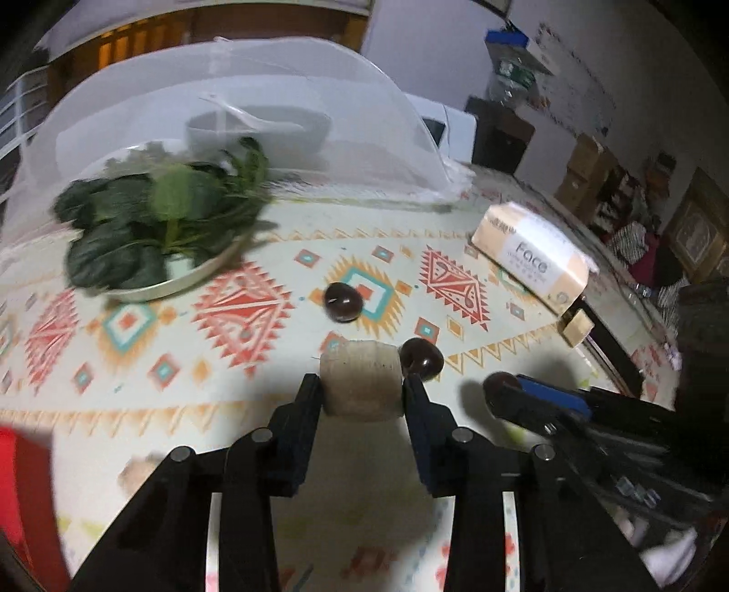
The estimated depth of the pale tan block located at (361, 385) from the camera is 4.5 inches.
From the viewpoint of this photo, point (246, 454) is 2.6 inches away.
In this photo, of point (568, 216) and point (355, 544), the one closer to the camera is point (355, 544).
Point (384, 459) sits 5.3 inches from the camera.
Checking point (491, 299) against point (470, 347), the farther from the camera turns out to be point (491, 299).
Point (246, 454) and the pale tan block located at (361, 385) are 2.3 inches apart.
